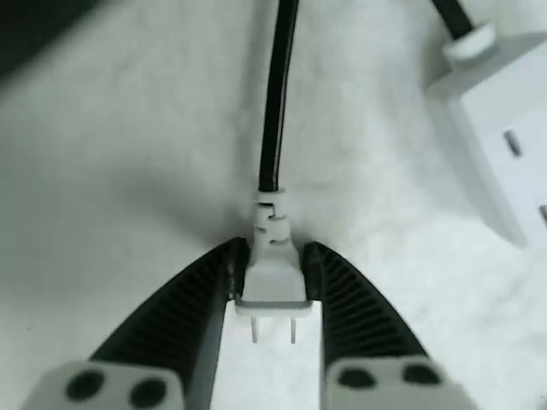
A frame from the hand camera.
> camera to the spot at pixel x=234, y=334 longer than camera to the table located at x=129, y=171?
Yes
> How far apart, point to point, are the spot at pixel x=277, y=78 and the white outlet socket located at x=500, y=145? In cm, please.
Roughly 6.0 centimeters
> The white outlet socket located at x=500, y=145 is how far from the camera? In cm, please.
Roughly 9.9 centimeters
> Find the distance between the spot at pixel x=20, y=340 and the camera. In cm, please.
Roughly 13.8 centimeters
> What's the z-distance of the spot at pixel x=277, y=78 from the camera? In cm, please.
Roughly 10.5 centimeters
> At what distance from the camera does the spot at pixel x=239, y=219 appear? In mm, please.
Roughly 125 millimeters
